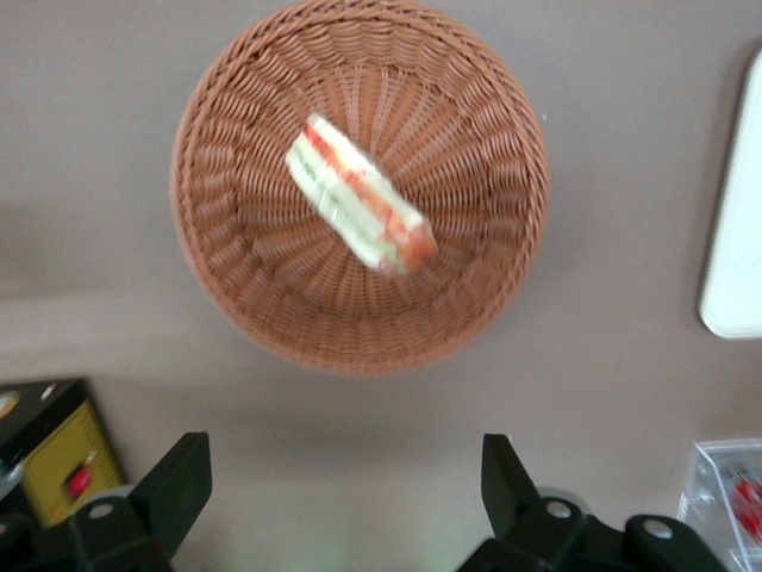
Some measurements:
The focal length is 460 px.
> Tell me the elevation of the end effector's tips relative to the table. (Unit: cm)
28.3 cm
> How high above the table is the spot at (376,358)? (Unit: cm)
5.1 cm
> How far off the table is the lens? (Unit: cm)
41.6 cm
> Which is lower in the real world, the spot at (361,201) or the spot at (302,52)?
the spot at (302,52)
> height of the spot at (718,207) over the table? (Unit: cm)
0.0 cm
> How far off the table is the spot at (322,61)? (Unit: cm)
1.9 cm
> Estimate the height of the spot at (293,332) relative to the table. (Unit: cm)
4.2 cm
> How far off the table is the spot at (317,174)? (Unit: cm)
6.2 cm
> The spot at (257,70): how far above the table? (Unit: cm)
3.9 cm
